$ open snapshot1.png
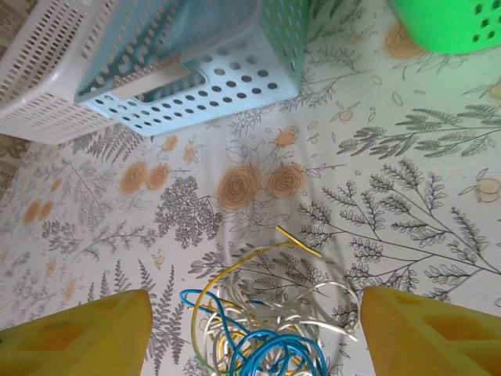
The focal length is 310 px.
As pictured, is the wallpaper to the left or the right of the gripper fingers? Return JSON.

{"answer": "right"}

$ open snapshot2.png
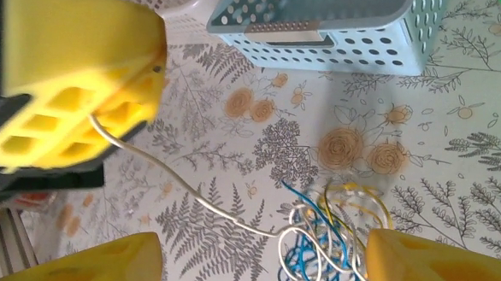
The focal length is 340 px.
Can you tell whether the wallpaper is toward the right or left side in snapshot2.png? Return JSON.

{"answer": "right"}

